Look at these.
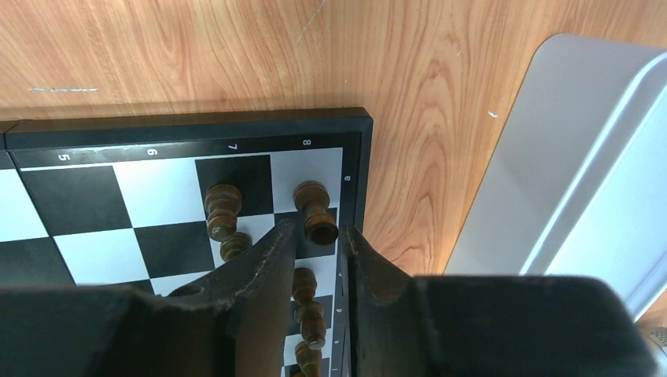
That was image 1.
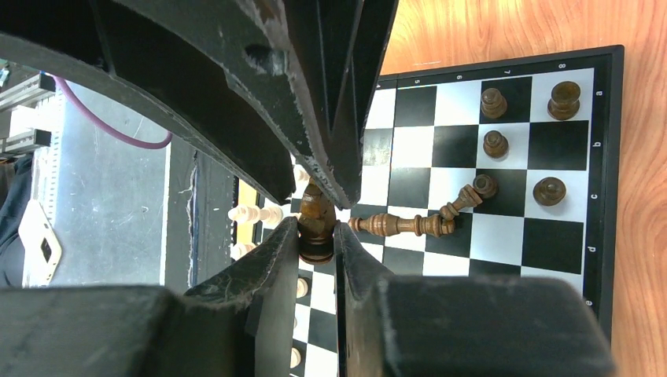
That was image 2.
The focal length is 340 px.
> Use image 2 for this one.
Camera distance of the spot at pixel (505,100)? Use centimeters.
22.7 cm
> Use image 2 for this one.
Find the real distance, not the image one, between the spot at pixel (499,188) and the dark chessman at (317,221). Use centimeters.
15.4 cm
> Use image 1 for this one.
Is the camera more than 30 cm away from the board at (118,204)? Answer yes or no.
No
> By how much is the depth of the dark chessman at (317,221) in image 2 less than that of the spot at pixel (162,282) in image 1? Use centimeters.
3.8 cm
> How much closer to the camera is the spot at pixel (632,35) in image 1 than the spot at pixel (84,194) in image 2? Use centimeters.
38.4 cm
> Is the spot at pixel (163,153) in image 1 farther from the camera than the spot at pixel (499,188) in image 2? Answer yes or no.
No
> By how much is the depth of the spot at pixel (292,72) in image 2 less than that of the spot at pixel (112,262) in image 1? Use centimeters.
8.6 cm
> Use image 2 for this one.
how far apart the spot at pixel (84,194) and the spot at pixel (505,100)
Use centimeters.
63.1 cm
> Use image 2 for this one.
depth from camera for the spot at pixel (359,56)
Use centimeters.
11.5 cm
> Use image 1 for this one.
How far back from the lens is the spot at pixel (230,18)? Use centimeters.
13.2 cm
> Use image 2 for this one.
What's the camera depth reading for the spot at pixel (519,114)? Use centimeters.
22.6 cm
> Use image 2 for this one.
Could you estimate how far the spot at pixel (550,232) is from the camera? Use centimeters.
21.1 cm
